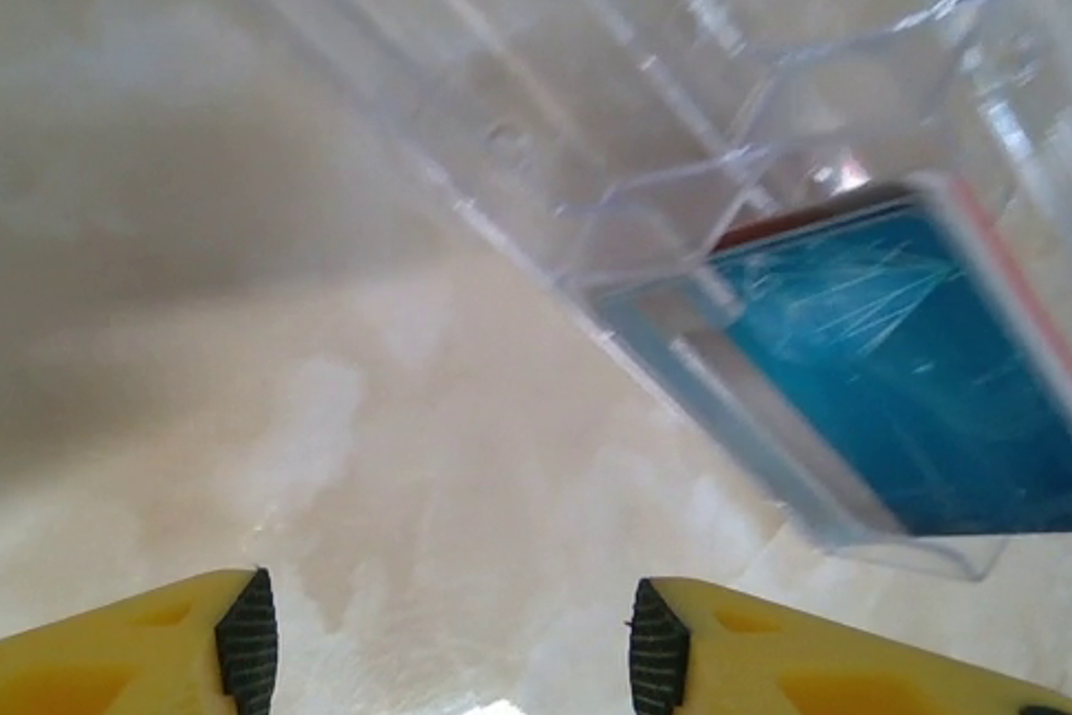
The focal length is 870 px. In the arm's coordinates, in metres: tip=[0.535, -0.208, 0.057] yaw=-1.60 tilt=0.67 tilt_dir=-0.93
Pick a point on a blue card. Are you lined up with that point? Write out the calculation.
Blue card: pixel (903, 392)
Where the gripper would land if lowered vertically: (314, 518)
Error right in the image ~ 0.083 m
Error up in the image ~ 0.017 m
Image right, in the arm's axes = (cos(yaw), sin(yaw)) = (cos(-1.60), sin(-1.60)) = (-0.029, -1.000)
Image up, in the arm's axes = (-sin(yaw), cos(yaw)) = (1.000, -0.029)
Move = error right * image right + error up * image up = 0.083 * (-0.029, -1.000) + 0.017 * (1.000, -0.029) = (0.015, -0.083) m
New position = tip + move = (0.535, -0.208) + (0.015, -0.083) = (0.550, -0.291) m
Length of the move = sqrt(0.015**2 + (-0.083)**2) = 0.084 m
Lined up (within 0.02 m)? 0.084 >= 0.02, so no
